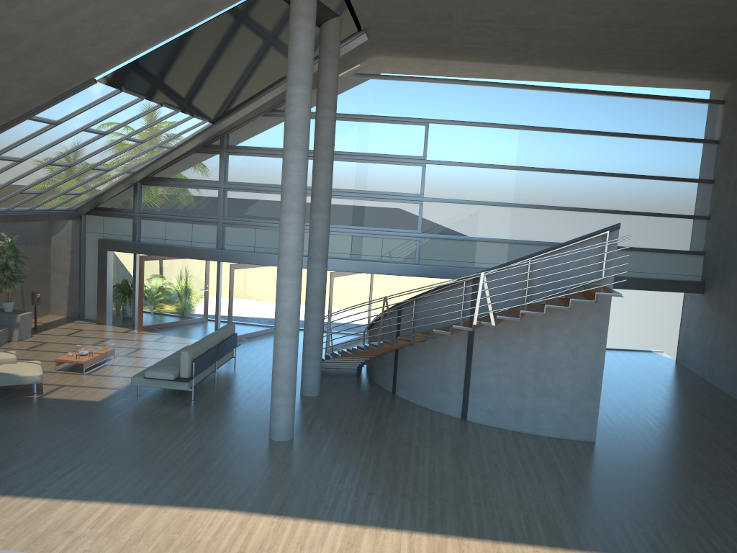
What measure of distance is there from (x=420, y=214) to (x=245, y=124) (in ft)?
16.0

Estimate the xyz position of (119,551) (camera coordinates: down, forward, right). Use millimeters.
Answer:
(2823, 6545, -2550)

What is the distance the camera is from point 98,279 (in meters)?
16.9

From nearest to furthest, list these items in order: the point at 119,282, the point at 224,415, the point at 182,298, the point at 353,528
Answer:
the point at 353,528 < the point at 224,415 < the point at 182,298 < the point at 119,282

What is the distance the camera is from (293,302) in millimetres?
9543

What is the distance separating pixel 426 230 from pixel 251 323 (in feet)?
16.8

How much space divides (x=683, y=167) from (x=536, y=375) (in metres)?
8.36

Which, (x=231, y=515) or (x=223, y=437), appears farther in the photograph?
(x=223, y=437)

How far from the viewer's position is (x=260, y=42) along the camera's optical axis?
10.8 meters

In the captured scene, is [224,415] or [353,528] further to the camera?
[224,415]

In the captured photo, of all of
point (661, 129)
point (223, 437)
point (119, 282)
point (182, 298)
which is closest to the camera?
point (223, 437)

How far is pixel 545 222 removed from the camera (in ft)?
51.5

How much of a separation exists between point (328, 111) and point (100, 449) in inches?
263

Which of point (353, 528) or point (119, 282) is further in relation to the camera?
point (119, 282)

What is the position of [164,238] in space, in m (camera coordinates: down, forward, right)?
(-0.98, 16.52, -5.28)

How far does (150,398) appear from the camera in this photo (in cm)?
1134

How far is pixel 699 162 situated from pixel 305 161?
11.2 metres

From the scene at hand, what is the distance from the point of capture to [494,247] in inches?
617

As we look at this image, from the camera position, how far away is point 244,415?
10776 mm

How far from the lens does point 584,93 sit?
50.5 feet

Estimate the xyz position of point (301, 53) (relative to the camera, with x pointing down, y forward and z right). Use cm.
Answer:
(-317, 909, -96)

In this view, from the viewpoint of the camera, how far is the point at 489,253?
15690 mm

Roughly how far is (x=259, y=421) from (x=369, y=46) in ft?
27.8
